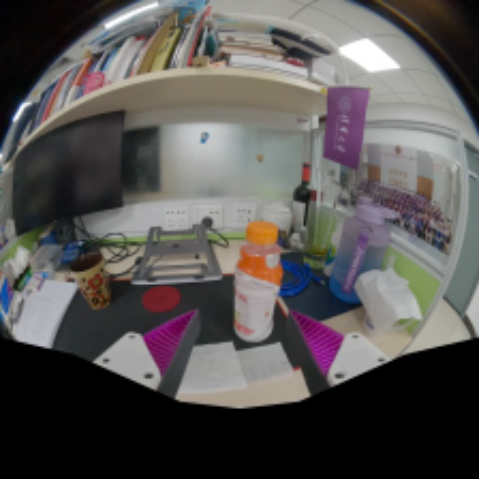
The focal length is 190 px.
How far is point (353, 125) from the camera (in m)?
0.28
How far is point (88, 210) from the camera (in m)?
0.43
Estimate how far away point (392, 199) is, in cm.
29.6
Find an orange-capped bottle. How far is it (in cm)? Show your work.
Position in the image: (257, 294)
Edges: (234, 281), (281, 281)
Span in pixels = 281 - 234 = 47 px
Real span ≈ 5.9 cm
Depth = focal length · real span / span in pixels = 190 · 5.9 / 47 = 23.9 cm
